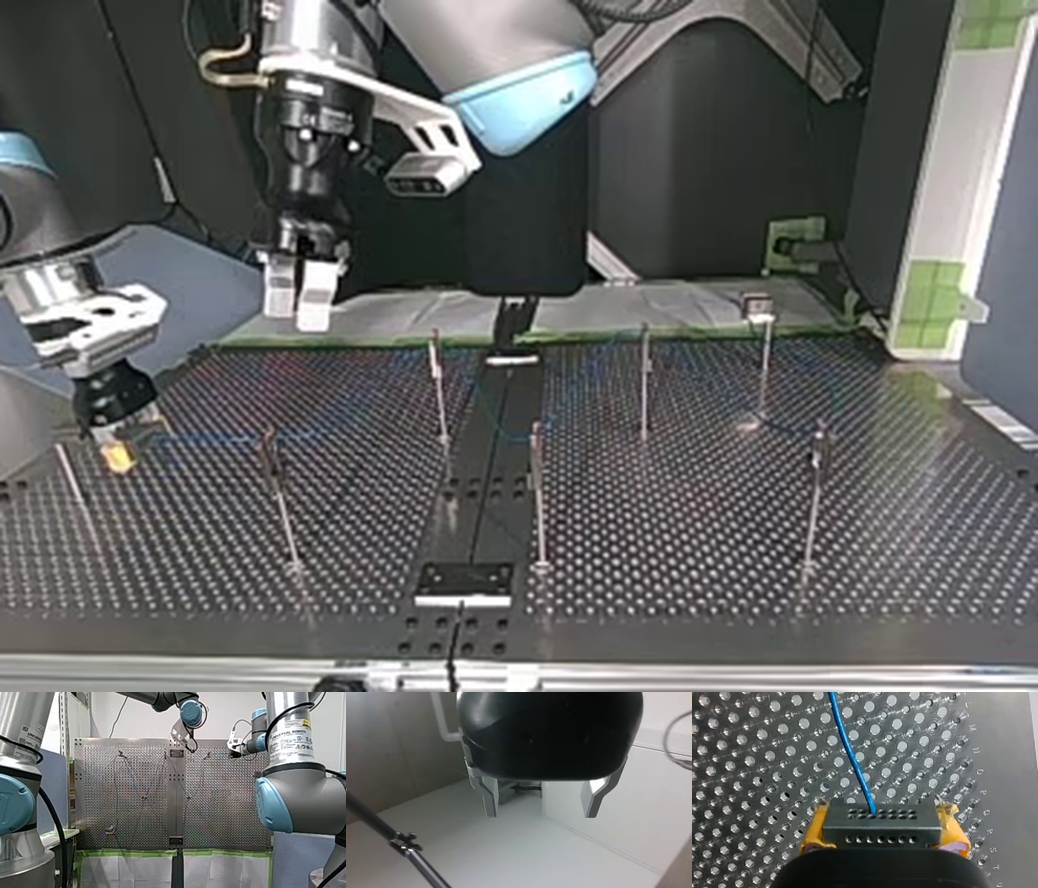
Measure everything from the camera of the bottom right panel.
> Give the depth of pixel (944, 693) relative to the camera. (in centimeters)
~27.4 centimeters
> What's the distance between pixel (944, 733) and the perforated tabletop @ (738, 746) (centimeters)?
~18.8 centimeters
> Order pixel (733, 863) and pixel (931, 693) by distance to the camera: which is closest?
pixel (931, 693)
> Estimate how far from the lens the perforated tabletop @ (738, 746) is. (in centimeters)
~30.0 centimeters
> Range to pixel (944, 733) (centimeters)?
~28.6 centimeters
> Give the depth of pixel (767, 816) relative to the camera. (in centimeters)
~31.7 centimeters
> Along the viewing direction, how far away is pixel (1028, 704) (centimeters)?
~28.3 centimeters
